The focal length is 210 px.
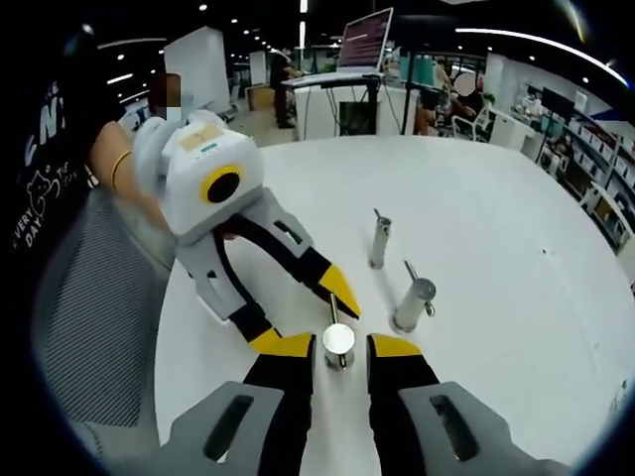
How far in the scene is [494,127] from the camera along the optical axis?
212.2cm

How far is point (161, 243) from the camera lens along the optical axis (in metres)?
0.239

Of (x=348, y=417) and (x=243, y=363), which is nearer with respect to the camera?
(x=348, y=417)

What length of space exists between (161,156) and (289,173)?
0.310m

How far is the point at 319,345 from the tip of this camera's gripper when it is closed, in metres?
0.055

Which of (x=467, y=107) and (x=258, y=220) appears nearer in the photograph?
(x=258, y=220)

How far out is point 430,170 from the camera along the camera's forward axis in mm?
384

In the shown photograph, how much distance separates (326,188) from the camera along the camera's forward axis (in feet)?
1.099

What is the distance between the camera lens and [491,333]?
0.514 ft

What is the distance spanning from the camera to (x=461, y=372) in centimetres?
13.7

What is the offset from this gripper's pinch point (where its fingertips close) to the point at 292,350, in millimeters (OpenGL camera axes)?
(-23, 9, 35)

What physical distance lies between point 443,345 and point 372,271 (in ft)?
0.359

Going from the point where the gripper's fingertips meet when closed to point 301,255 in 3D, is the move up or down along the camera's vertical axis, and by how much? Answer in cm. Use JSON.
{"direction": "up", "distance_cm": 5.2}

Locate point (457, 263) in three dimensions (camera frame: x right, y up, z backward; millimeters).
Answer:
(155, -26, -223)

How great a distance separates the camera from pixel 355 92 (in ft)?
4.968

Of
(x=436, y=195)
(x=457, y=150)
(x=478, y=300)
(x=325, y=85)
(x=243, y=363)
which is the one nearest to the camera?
(x=243, y=363)

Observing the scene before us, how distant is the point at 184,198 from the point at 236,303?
7.4 cm

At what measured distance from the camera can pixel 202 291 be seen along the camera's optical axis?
117mm

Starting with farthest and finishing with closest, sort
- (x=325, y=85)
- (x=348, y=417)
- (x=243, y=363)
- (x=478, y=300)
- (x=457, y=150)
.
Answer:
(x=325, y=85), (x=457, y=150), (x=478, y=300), (x=243, y=363), (x=348, y=417)

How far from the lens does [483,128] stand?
2.320m

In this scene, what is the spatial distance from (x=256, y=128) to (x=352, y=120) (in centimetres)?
206.6

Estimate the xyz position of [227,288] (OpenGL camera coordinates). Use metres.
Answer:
(-0.069, -0.031, -0.125)

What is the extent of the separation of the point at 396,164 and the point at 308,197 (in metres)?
0.207

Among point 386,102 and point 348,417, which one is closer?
point 348,417

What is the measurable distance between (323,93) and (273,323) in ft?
6.140

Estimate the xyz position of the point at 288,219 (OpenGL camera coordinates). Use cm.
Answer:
(-3.3, 1.7, -16.1)

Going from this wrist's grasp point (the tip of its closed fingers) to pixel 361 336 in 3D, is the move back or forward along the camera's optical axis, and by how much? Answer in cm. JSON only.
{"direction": "forward", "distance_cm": 4.8}
